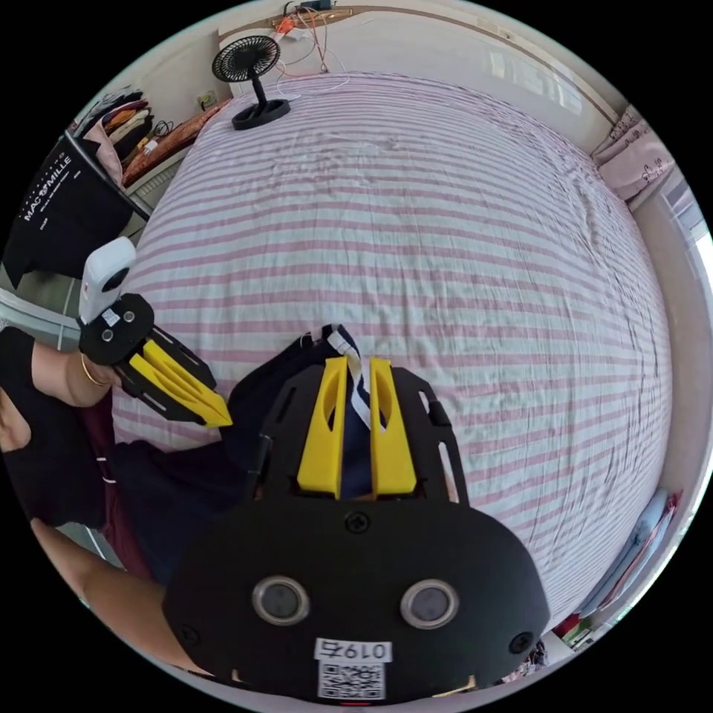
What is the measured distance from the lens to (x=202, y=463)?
187mm

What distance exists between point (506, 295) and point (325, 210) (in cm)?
25.6

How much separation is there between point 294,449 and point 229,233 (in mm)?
312

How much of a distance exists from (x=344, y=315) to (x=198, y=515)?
0.30 metres

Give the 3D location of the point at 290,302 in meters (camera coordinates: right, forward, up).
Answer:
(-0.074, 0.214, 0.065)

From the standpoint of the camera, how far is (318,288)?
0.21 meters

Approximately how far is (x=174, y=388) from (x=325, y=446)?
0.18m

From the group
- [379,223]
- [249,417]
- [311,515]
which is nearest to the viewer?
[311,515]

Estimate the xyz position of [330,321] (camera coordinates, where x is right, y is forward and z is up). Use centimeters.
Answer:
(-2.9, 21.2, 4.3)

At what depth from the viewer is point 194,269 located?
0.22 meters

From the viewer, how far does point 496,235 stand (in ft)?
0.74

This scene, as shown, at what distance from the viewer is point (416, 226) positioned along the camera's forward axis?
0.740 feet

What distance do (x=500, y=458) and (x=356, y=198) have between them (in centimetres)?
37.4

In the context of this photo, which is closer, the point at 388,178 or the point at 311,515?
the point at 311,515

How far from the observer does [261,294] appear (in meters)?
0.22

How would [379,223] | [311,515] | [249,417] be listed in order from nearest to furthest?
[311,515] → [249,417] → [379,223]

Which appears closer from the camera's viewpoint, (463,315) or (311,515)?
(311,515)

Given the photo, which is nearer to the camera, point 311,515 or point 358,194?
point 311,515

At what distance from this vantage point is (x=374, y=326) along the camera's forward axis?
0.21 metres

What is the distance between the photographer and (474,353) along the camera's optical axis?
211 mm

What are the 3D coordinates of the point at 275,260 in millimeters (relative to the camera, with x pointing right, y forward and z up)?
(-99, 221, 122)

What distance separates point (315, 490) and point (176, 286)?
0.33 meters

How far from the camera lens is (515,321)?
21.3 cm
